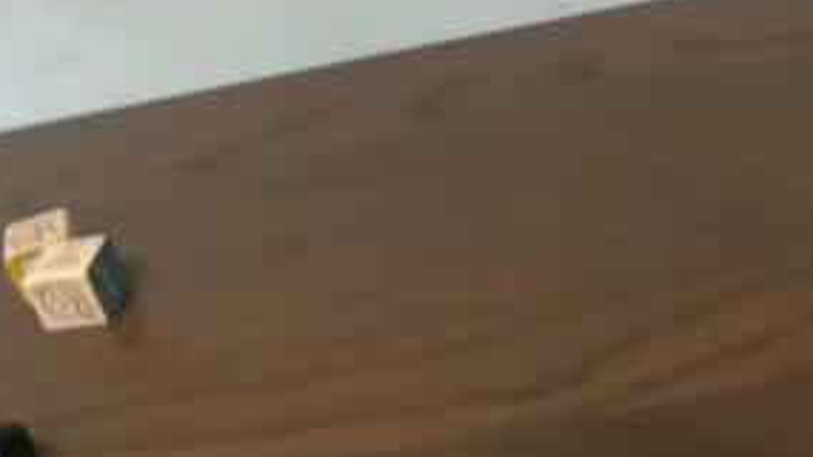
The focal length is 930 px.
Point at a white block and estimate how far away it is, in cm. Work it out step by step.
Location: (75, 275)
Opposite edges: (62, 247), (93, 324)
Size in the image = √((93 − 62)² + (324 − 247)²) = 83 px
Physical size ≈ 3.7 cm
Distance = focal length × physical size / size in the image = 930 × 3.7 / 83 = 41.5 cm
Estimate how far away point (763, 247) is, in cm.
38.3
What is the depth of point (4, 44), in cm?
57.3
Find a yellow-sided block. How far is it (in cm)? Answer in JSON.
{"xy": [38, 232], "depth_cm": 43.3}
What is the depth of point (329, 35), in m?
0.588
